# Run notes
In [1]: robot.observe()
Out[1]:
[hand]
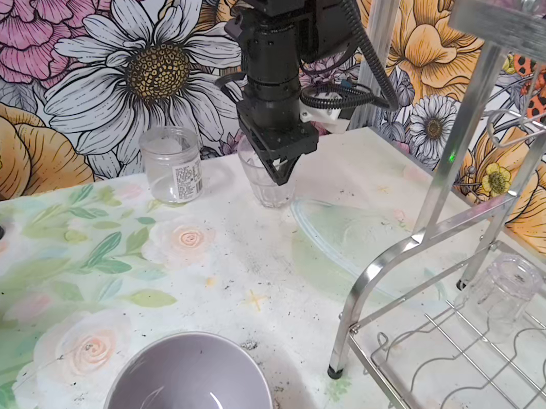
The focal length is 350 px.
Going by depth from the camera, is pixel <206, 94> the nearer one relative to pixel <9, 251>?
No
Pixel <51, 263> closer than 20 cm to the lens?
No
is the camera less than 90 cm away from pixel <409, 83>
Yes
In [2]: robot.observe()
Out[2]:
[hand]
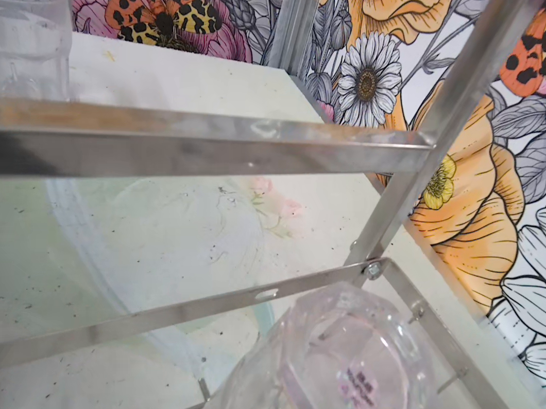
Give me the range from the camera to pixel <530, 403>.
25 cm.
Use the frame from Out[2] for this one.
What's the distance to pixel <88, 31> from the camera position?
Looks like 53 cm.
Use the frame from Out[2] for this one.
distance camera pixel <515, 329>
Somewhere near 29 cm.
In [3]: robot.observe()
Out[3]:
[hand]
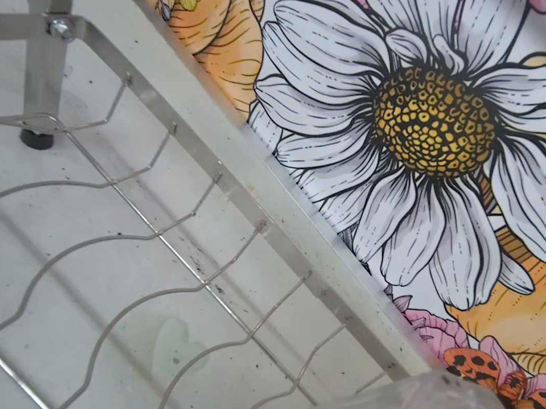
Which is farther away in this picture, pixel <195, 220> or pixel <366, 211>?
I'd go with pixel <366, 211>.
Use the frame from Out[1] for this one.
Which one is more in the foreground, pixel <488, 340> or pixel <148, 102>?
pixel <488, 340>
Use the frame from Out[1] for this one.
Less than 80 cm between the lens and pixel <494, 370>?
Yes
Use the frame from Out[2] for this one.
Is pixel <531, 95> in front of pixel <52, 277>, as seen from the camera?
No
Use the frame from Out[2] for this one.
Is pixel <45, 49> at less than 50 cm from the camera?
Yes
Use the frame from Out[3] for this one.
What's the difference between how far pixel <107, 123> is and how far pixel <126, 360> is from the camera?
The gap is 9 cm.
